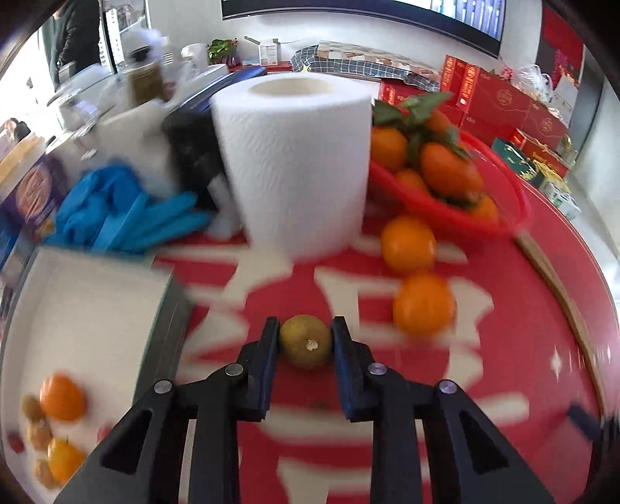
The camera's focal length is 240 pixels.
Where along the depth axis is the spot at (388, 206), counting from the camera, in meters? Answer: 0.167 m
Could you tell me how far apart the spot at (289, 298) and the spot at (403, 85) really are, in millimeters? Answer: 1416 mm
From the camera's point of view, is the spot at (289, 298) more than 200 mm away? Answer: no
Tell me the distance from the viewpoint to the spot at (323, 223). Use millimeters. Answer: 139 mm
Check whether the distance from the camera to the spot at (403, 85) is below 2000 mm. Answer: yes
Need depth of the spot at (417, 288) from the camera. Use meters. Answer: 0.112 m
